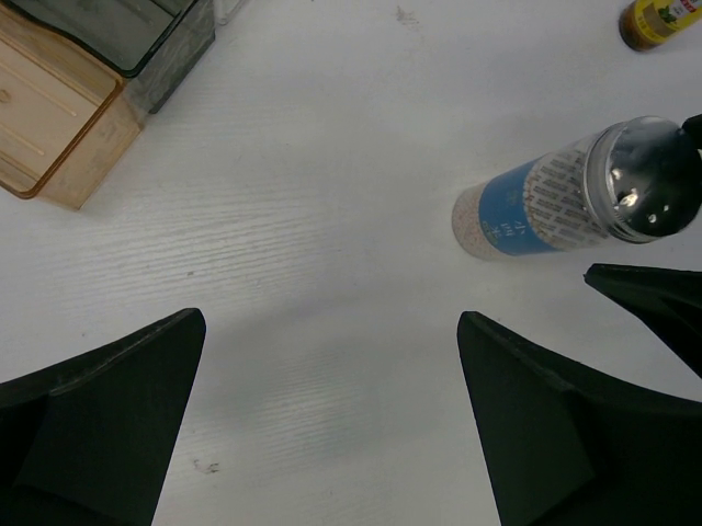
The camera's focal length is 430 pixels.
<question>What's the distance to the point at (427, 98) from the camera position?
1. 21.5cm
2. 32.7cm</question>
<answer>2</answer>
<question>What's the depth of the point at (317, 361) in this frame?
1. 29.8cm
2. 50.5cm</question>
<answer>1</answer>
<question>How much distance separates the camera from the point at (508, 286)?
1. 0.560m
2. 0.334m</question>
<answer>2</answer>
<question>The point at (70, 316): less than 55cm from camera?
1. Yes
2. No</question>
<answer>1</answer>
